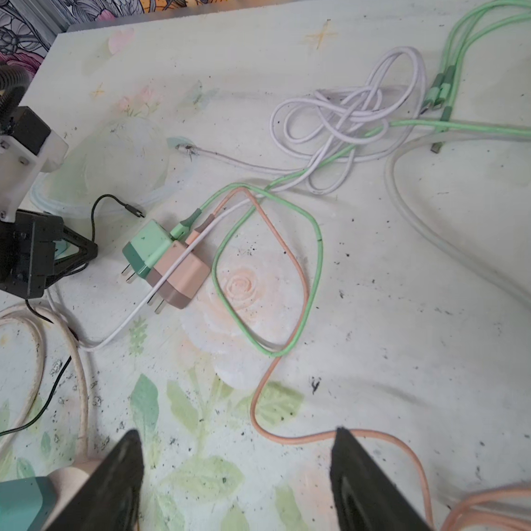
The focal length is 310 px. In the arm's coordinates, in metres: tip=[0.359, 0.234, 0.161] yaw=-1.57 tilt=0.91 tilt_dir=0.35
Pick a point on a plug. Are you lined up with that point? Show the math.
Plug: pixel (178, 291)
Spot straight below the gripper: (317, 417)
Offset right in the image ≈ -0.107 m
Offset up in the image ≈ 0.093 m
Image right, in the arm's axes = (cos(yaw), sin(yaw)) = (cos(-1.57), sin(-1.57)) = (0.001, -1.000)
Image up, in the arm's axes = (-sin(yaw), cos(yaw)) = (1.000, 0.001)
Move = offset right · image right + offset up · image up = -0.107 · (0.001, -1.000) + 0.093 · (1.000, 0.001) = (0.093, 0.107) m
Goal = tip + move = (0.359, 0.234) + (0.093, 0.107) = (0.452, 0.341) m
Length of the move = √(0.093² + 0.107²) = 0.142 m
Lined up (within 0.02 m)? 0.142 ≥ 0.02, so no
